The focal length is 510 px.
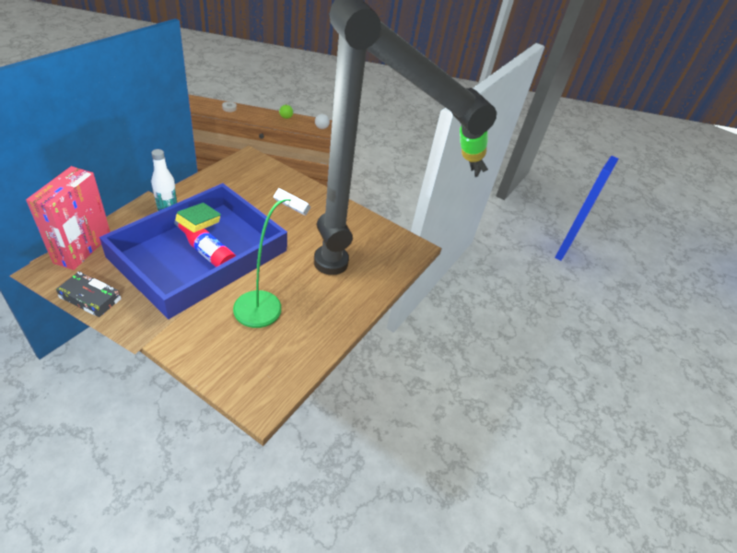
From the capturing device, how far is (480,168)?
1.38 metres

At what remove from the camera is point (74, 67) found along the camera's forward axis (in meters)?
1.55

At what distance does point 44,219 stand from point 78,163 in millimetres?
538

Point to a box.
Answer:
(70, 217)

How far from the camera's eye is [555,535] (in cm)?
178.5

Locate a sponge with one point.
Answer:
(198, 217)

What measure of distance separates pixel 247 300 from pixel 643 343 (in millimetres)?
2006

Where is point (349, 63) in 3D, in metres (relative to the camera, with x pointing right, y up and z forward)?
(-0.039, 0.444, 1.071)

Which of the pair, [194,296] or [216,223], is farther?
[216,223]

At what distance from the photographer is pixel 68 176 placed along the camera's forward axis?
131.4cm

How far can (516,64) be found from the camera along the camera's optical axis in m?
1.90

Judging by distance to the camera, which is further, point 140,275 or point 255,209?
point 255,209

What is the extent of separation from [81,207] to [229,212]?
423 millimetres

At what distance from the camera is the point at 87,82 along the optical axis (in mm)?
1608

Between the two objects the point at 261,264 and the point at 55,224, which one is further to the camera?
the point at 261,264

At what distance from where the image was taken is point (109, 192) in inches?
73.94

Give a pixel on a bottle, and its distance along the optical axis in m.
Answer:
[162, 182], 1.453 m

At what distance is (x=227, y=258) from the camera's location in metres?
1.41

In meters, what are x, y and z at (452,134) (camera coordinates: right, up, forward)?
(0.270, 0.456, 1.647)

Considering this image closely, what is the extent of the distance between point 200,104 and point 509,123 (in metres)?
1.55
